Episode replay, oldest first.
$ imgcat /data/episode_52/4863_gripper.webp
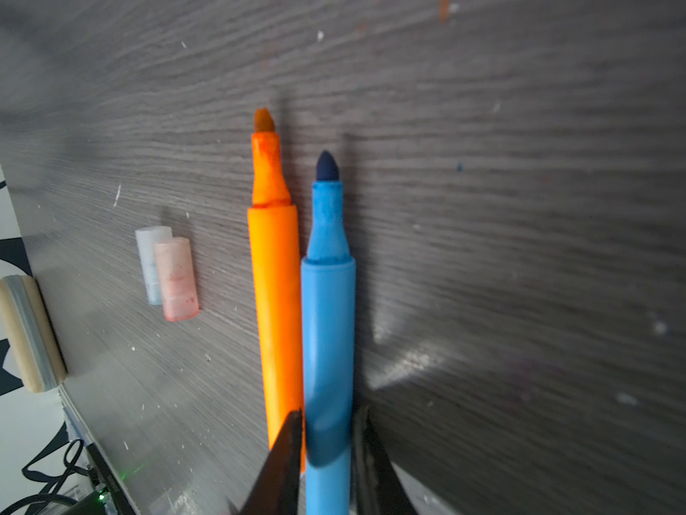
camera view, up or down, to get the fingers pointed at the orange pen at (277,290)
Up
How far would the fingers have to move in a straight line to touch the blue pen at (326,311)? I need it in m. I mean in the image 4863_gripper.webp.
About 0.041 meters
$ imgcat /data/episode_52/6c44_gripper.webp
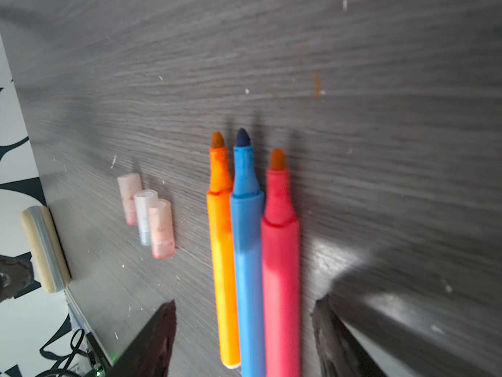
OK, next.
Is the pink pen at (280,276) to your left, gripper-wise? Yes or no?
No
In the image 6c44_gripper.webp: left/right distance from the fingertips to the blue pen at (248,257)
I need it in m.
Right: 0.002 meters
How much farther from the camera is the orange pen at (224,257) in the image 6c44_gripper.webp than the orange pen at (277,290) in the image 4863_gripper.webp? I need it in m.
0.031 meters
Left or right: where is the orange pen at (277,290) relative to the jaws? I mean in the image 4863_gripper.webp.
Left
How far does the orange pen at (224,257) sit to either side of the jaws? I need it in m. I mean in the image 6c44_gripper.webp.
Left: 0.010 meters
